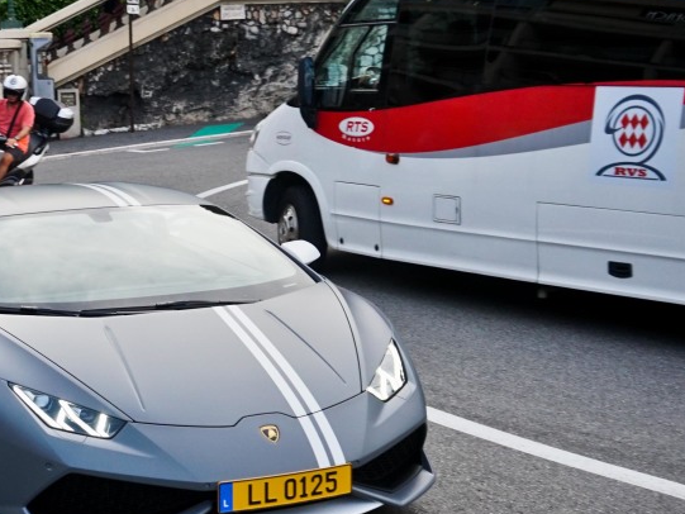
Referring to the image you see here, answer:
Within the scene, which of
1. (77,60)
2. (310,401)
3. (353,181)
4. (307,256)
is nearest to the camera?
(310,401)

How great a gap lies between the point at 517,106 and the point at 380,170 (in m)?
1.53

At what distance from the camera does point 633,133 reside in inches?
348

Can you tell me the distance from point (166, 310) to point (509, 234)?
4552 mm

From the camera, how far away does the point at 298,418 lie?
4996 millimetres

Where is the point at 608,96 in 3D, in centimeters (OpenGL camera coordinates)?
(177, 107, -897)

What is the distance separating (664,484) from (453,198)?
4.24 metres

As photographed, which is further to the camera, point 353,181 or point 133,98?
point 133,98

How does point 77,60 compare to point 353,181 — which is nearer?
point 353,181

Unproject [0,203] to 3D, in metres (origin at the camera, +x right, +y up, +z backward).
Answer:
(-1.76, 0.28, -6.50)

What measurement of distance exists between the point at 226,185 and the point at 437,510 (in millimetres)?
11364

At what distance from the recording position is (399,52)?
1050cm

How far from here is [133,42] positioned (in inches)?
1083

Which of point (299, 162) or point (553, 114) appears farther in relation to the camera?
point (299, 162)

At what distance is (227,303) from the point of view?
5765 millimetres

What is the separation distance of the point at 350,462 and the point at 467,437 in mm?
1932

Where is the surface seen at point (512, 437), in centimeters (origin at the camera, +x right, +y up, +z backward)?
(87, -94, -683)

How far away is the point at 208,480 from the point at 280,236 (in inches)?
285

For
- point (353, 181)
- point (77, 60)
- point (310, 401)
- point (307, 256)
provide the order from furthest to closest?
point (77, 60) > point (353, 181) > point (307, 256) > point (310, 401)

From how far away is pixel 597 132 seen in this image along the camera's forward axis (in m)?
9.05

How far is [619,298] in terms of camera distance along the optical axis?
1071cm

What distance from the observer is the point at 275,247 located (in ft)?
21.5

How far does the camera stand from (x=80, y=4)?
28.2 metres
